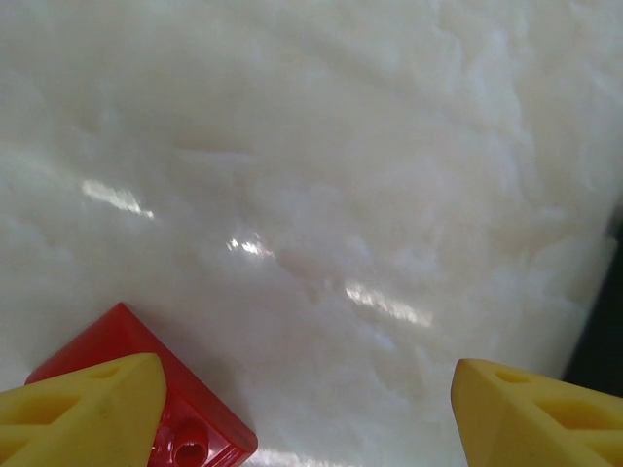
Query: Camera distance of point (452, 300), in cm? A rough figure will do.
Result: around 14 centimetres
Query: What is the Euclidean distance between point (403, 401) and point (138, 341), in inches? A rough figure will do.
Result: around 4 inches
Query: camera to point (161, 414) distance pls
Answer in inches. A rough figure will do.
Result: around 4 inches
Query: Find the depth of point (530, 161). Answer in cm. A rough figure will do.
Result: around 15 centimetres
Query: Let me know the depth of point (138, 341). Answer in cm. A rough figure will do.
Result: around 10 centimetres
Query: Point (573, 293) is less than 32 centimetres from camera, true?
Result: yes
